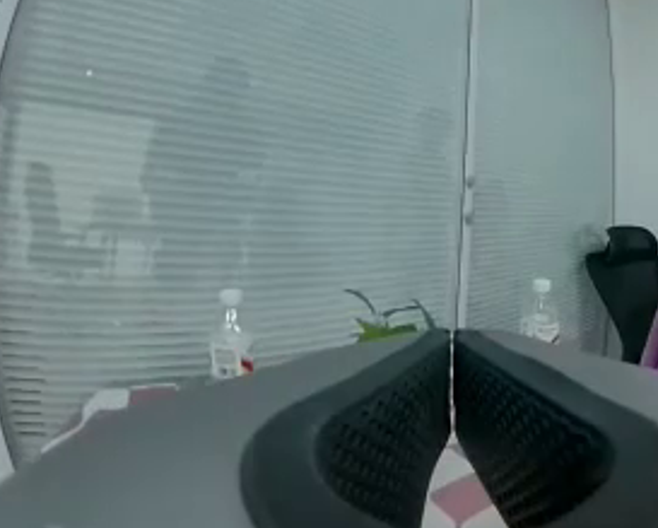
Which is nearest the camera out of point (384, 273) and point (526, 268)? Answer in a sentence.
Answer:
That would be point (384, 273).
What is the depth value of point (143, 165)? Tell me briefly.
Answer:
0.683m from the camera.
Point (355, 54) vs point (630, 126), which is nearer the lens? Tell me briefly.
Answer:
Going with point (355, 54).
Quick check: how far is point (384, 273) from point (169, 232)? Tell me briefly.
Answer:
About 0.499m apart.
